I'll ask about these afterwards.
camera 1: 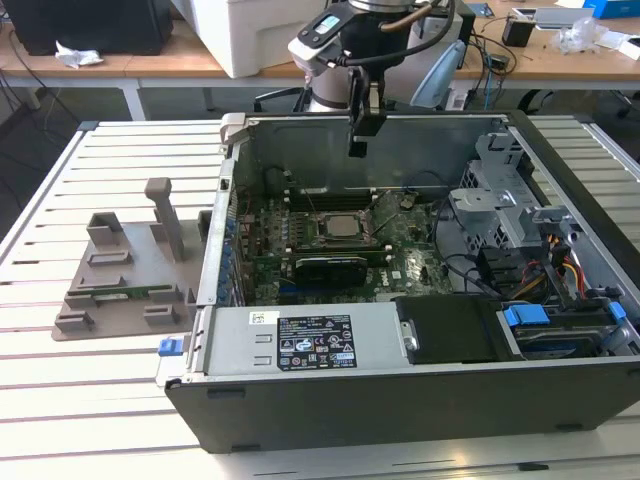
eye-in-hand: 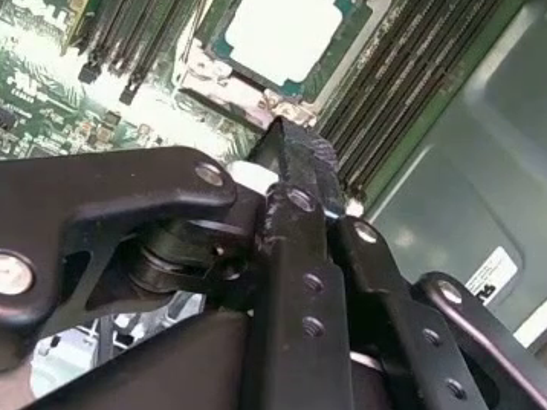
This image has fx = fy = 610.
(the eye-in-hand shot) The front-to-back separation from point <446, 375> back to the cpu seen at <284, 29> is 7 in.
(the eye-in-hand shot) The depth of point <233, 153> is 12 in.
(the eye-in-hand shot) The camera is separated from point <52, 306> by 3 in.
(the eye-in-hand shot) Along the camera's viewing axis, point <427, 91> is 12 in out.
